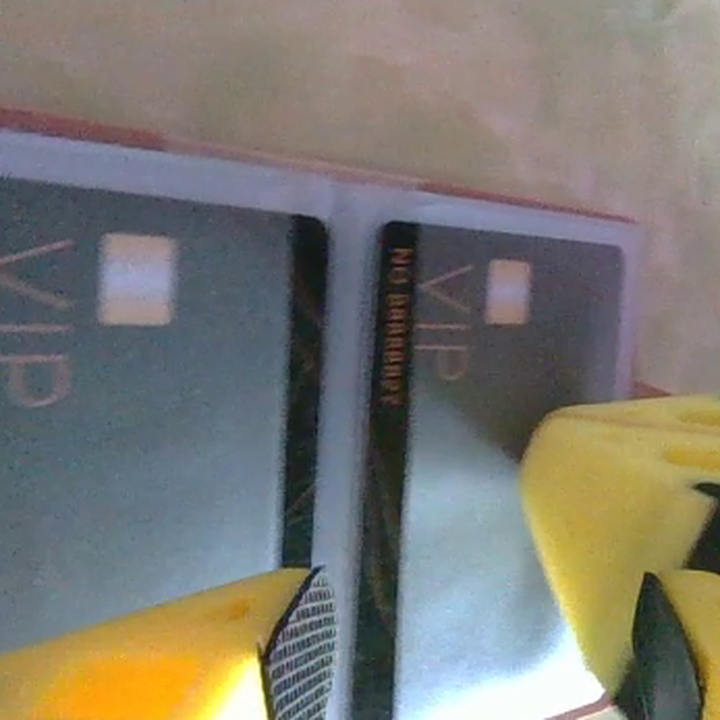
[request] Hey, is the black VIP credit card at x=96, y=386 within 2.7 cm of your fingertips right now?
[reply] No.
